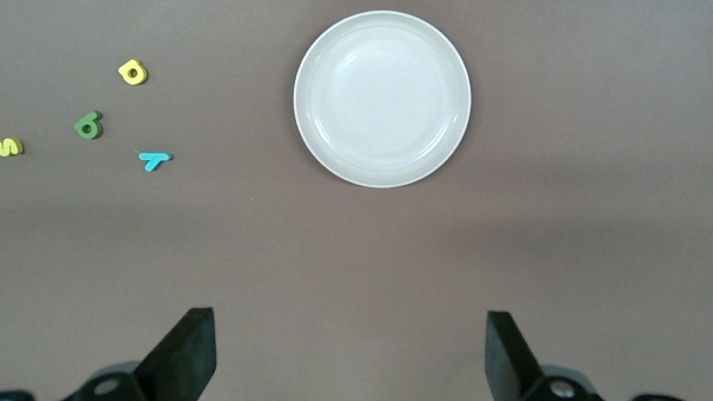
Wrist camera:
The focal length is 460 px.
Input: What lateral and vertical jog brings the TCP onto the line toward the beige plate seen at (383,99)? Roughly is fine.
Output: Right by 1cm, up by 8cm
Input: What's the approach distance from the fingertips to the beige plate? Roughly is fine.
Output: 38cm
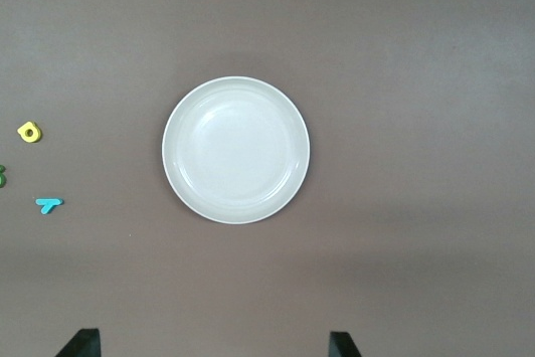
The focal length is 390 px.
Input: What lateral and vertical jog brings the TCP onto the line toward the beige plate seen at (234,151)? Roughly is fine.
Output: Right by 0cm, up by 8cm
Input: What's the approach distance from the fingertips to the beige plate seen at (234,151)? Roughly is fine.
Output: 39cm
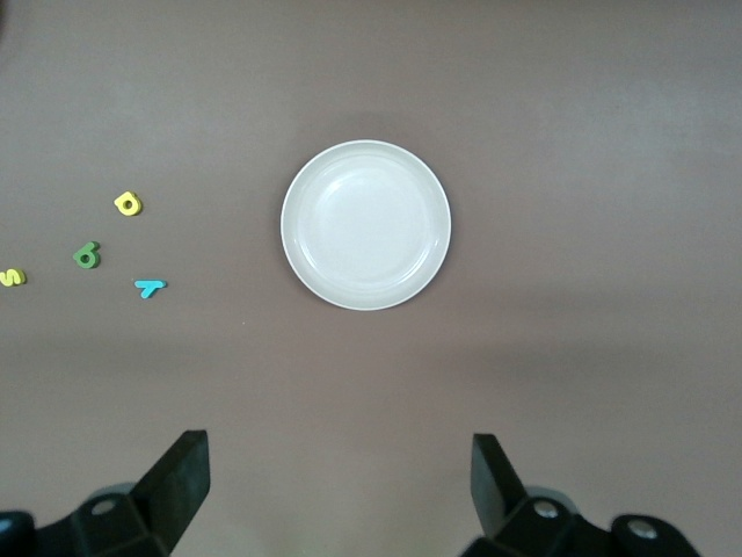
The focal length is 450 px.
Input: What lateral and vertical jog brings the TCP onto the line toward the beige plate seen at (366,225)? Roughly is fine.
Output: Right by 1cm, up by 8cm
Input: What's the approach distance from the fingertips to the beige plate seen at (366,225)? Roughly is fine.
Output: 39cm
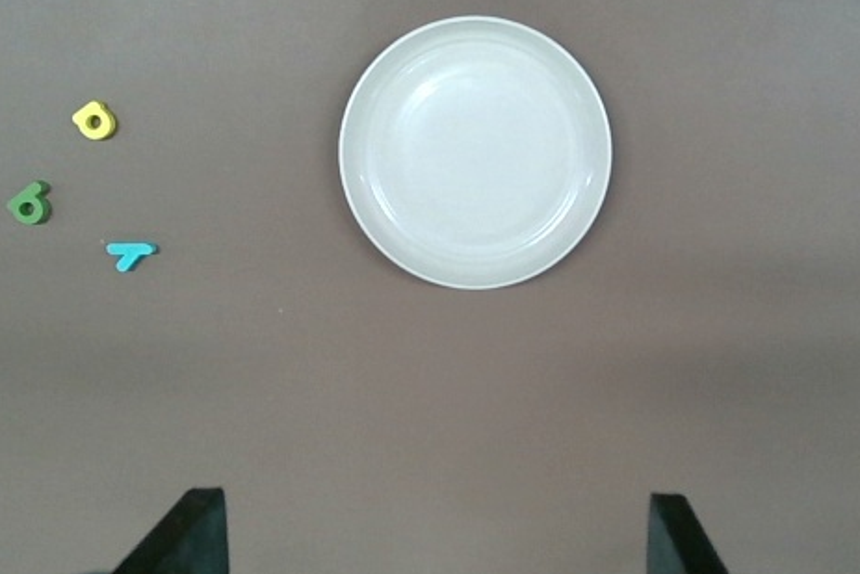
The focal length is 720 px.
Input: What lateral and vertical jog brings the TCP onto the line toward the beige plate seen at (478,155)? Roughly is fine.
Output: Right by 0cm, up by 9cm
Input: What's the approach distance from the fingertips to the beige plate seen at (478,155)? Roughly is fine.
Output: 39cm
